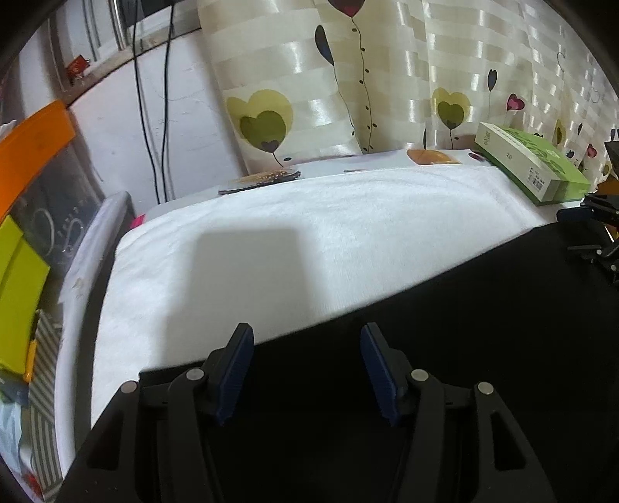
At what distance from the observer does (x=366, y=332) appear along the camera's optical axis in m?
0.103

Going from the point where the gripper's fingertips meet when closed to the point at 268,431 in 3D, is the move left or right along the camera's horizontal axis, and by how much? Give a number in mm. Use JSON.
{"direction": "left", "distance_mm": 18}

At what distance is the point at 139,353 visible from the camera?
4.90 inches

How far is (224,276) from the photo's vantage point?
0.511 ft

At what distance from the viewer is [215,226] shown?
7.30 inches

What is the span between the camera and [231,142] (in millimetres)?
303

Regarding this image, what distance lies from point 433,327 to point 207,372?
0.395 feet

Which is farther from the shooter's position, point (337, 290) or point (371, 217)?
point (371, 217)

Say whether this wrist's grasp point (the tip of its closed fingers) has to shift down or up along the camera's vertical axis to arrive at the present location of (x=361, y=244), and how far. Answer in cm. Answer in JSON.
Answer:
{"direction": "up", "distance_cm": 5.0}

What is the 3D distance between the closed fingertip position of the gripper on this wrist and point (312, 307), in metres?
0.014

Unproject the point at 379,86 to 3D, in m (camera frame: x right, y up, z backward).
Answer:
(0.085, 0.207, -0.206)

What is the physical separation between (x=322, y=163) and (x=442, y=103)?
255 mm

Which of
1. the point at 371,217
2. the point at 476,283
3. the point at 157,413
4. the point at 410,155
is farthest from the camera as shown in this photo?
the point at 410,155

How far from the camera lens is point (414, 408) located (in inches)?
2.46

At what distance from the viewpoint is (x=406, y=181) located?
0.204m

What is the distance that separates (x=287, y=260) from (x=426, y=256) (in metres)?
0.097

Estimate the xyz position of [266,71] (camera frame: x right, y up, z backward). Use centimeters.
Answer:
(-3.3, 16.7, -15.1)

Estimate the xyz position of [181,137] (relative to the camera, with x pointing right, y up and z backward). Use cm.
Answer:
(-18.0, 18.8, -27.4)

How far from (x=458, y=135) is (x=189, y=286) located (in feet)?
1.439

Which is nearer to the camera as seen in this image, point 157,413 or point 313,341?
point 157,413

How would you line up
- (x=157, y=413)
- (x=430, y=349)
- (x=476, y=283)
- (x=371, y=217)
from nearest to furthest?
1. (x=157, y=413)
2. (x=430, y=349)
3. (x=476, y=283)
4. (x=371, y=217)

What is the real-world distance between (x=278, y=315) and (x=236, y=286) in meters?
0.037

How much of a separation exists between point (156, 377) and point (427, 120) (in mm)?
451

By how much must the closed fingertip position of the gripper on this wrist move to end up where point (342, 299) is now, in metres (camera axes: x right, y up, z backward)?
(0.022, 0.015, -0.009)

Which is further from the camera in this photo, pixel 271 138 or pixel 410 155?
pixel 410 155

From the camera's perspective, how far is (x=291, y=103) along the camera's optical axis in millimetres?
182

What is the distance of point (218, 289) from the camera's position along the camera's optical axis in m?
0.150
